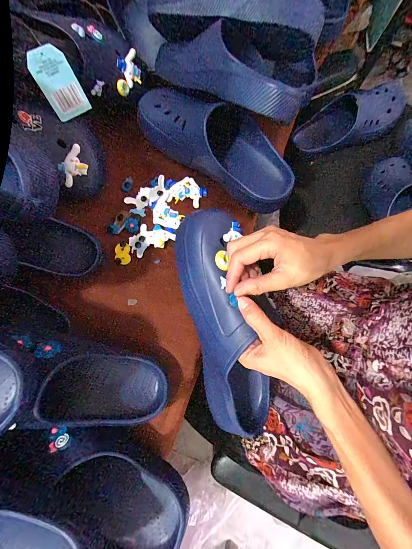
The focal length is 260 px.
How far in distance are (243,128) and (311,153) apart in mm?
378

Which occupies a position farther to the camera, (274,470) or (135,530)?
(274,470)

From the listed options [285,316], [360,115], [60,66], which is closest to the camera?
[60,66]

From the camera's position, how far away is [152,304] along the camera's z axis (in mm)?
419

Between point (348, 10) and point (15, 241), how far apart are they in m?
0.95

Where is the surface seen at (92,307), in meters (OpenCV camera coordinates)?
(-0.174, 0.051, 0.395)

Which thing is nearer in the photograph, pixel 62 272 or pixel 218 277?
pixel 218 277

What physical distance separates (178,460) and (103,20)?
1.18 metres

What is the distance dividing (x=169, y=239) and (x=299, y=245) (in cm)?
22.5

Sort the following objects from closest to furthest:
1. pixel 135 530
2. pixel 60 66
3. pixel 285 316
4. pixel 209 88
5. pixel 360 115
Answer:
1. pixel 135 530
2. pixel 60 66
3. pixel 209 88
4. pixel 285 316
5. pixel 360 115

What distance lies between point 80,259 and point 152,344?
6.77 inches

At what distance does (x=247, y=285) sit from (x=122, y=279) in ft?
0.74

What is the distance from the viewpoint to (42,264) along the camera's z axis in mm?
375

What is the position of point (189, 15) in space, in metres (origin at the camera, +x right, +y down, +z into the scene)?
(-0.025, -0.395, 0.394)

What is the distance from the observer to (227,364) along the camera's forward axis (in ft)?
1.01

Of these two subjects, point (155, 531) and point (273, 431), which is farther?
point (273, 431)

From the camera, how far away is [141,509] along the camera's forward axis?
1.024 feet

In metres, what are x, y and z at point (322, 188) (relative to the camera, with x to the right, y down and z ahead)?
(0.324, -0.238, 0.721)

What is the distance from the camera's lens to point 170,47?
0.43 metres

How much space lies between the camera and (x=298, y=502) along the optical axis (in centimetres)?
39.6

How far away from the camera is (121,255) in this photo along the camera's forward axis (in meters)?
0.43

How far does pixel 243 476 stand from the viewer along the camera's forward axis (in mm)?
505

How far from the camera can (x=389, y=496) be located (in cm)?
25.0
